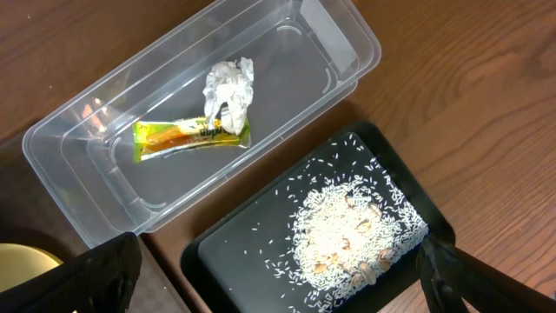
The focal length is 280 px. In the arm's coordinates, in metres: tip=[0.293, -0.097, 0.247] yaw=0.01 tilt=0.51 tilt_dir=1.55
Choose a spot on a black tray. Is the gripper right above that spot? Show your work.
Black tray: pixel (227, 273)
Spot straight below the gripper: (272, 199)
Error right in the image ~ -0.055 m
Error up in the image ~ -0.091 m
Image right, in the arm's axes = (cos(yaw), sin(yaw)) = (cos(0.01), sin(0.01)) = (1.000, 0.010)
Image up, in the arm's axes = (-sin(yaw), cos(yaw)) = (-0.010, 1.000)
Move = error right * image right + error up * image up = -0.055 * (1.000, 0.010) + (-0.091) * (-0.010, 1.000) = (-0.054, -0.092) m
Goal = tip + move = (0.293, -0.097) + (-0.054, -0.092) = (0.239, -0.189) m
Length of the move = sqrt((-0.054)**2 + (-0.092)**2) = 0.107 m
Lined up (within 0.02 m)? 0.107 >= 0.02, so no
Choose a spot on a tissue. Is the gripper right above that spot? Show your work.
Tissue: pixel (228, 88)
Spot straight below the gripper: (272, 199)
Error right in the image ~ -0.050 m
Error up in the image ~ 0.126 m
Image right, in the arm's axes = (cos(yaw), sin(yaw)) = (cos(0.01), sin(0.01)) = (1.000, 0.010)
Image up, in the arm's axes = (-sin(yaw), cos(yaw)) = (-0.010, 1.000)
Move = error right * image right + error up * image up = -0.050 * (1.000, 0.010) + 0.126 * (-0.010, 1.000) = (-0.051, 0.126) m
Goal = tip + move = (0.293, -0.097) + (-0.051, 0.126) = (0.242, 0.029) m
Length of the move = sqrt((-0.051)**2 + 0.126**2) = 0.136 m
Lined up (within 0.02 m)? 0.136 >= 0.02, so no
